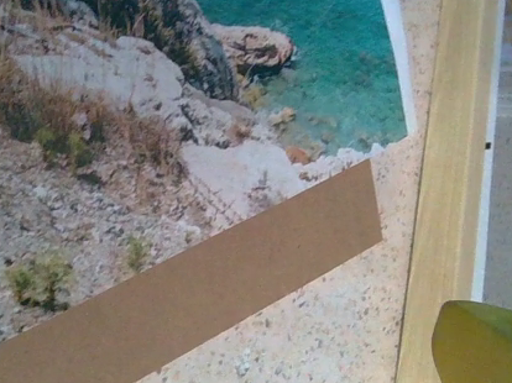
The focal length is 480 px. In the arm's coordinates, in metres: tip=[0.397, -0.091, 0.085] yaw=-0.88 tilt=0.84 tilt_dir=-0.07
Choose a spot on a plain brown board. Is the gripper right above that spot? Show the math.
Plain brown board: pixel (58, 368)
Going straight down, the gripper lands at: (58, 277)
Error right in the image ≈ 0.000 m
Error up in the image ≈ -0.028 m
Image right, in the arm's axes = (cos(yaw), sin(yaw)) = (cos(-0.88), sin(-0.88)) = (0.637, -0.771)
Image up, in the arm's axes = (-sin(yaw), cos(yaw)) = (0.771, 0.637)
Move = error right × image right + error up × image up = 0.000 × (0.637, -0.771) + (-0.028) × (0.771, 0.637) = (-0.022, -0.018) m
New position = tip + move = (0.397, -0.091) + (-0.022, -0.018) = (0.375, -0.109) m
Length of the move = √((-0.022)² + (-0.018)²) = 0.028 m
Lined up (within 0.02 m)? 0.028 ≥ 0.02, so no
